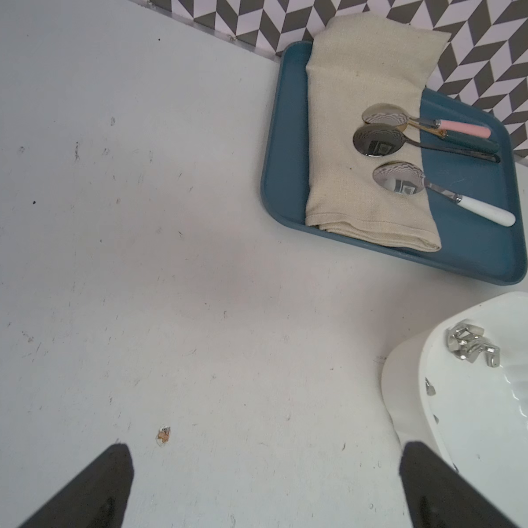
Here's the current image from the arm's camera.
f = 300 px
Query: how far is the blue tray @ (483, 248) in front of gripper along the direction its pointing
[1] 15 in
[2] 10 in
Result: 2
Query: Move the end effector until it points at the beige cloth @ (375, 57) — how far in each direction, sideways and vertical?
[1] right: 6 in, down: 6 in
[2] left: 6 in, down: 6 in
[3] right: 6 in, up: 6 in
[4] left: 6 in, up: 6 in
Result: 3
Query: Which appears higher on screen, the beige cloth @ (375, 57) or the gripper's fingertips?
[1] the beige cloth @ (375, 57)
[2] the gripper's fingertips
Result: 1
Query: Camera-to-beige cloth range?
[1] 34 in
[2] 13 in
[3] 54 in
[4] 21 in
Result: 2
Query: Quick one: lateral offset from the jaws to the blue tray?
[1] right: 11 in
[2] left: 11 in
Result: 1
